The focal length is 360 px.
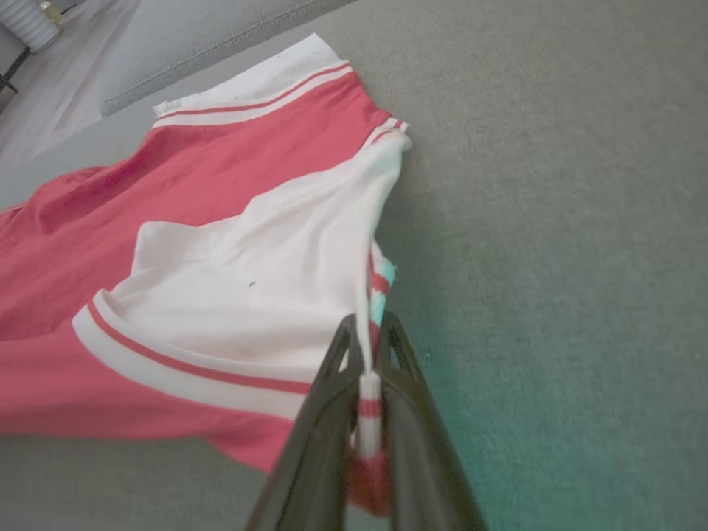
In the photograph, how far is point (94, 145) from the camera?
0.379 meters

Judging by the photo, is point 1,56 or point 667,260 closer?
point 667,260

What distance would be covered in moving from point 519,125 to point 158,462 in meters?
0.255

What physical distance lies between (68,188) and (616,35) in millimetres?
386

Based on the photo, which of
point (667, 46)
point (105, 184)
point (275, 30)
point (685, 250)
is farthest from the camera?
point (275, 30)

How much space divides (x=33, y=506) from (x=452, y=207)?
0.945ft

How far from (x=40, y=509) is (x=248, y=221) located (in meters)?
0.204

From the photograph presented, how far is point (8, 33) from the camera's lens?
266.7 centimetres

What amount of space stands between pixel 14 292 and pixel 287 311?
0.233m

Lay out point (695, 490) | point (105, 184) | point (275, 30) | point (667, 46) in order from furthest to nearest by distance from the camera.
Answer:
1. point (275, 30)
2. point (105, 184)
3. point (667, 46)
4. point (695, 490)

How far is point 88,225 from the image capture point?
26.2cm

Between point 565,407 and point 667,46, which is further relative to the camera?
point 667,46

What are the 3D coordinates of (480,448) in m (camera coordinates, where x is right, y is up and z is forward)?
(0.049, -0.070, 0.132)

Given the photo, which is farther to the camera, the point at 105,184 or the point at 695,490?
the point at 105,184

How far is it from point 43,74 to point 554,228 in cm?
320.1

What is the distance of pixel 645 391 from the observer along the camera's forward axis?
12.2 cm

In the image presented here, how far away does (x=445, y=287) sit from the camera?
0.163m

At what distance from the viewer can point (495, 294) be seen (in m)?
0.155

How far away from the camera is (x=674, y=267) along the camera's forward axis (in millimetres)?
137

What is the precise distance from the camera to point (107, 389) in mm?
156

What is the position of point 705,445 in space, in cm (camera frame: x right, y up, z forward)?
(11.9, -6.0, 11.0)

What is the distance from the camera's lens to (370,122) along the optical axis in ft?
0.722

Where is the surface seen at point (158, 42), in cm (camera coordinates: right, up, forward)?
(-29.7, 33.9, 57.6)
